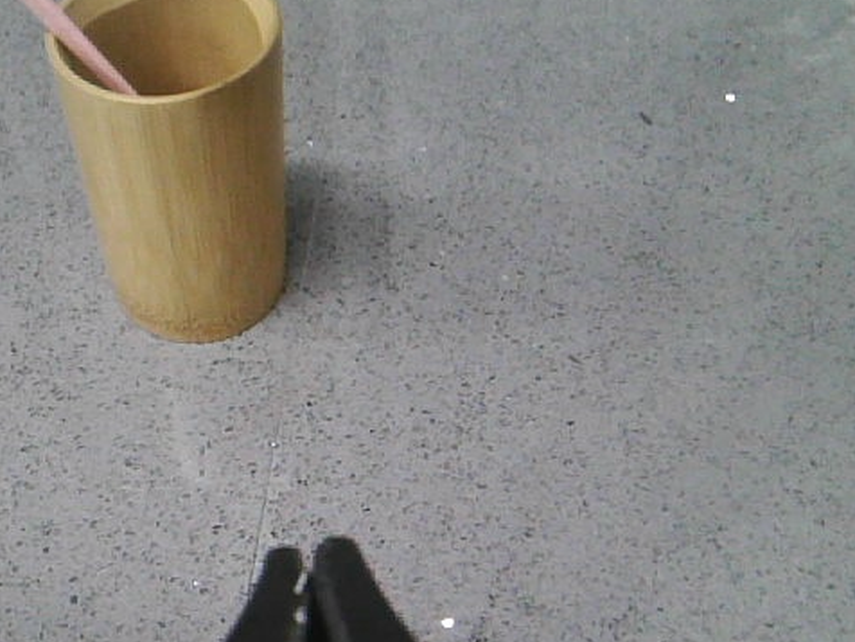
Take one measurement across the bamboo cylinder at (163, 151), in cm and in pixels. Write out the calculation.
True size ≈ 7.5 cm
Opposite edges: (78, 153), (283, 149)
Size in pixels = √((283 - 78)² + (153 - 149)²) = 205 px
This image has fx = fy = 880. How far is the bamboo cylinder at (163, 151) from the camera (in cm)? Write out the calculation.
Depth = focal length × true size / size in pixels = 880 × 7.5 / 205 = 32.2 cm
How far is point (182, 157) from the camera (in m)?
0.301
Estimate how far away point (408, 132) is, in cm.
46.9
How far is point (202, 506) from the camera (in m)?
0.340
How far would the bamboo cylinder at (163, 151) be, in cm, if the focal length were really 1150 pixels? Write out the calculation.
Depth = focal length × true size / size in pixels = 1150 × 7.5 / 205 = 42.1 cm
